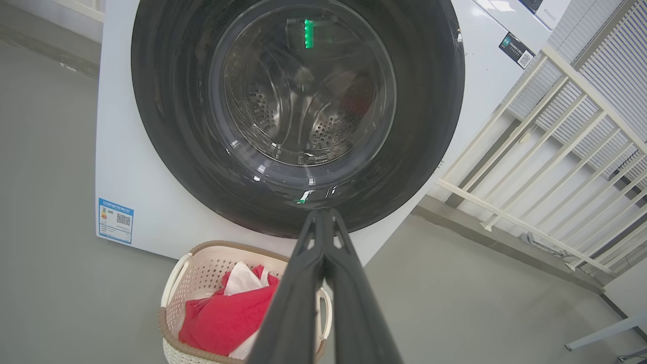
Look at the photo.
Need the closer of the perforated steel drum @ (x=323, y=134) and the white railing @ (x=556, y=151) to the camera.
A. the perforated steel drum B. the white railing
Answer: A.
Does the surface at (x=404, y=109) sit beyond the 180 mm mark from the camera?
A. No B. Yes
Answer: B.
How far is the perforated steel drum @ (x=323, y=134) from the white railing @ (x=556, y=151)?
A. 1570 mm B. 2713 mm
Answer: A.
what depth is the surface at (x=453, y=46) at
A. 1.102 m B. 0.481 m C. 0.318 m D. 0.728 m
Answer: C.
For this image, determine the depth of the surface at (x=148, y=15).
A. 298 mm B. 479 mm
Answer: A.
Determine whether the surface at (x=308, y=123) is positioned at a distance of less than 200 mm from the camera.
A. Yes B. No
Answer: B.
